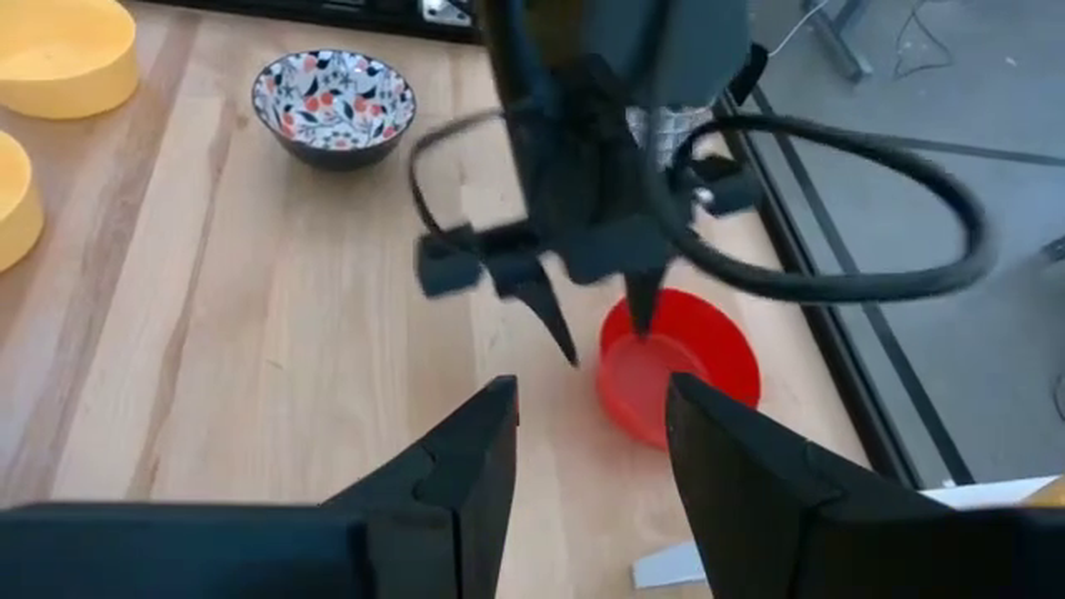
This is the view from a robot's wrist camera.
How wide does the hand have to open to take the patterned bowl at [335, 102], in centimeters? 11.8 cm
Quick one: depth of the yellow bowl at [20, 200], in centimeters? 32.1 cm
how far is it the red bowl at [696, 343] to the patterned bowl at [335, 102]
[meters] 0.362 m
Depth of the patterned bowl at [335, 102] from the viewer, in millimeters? 460 mm
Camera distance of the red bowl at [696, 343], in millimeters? 417 mm
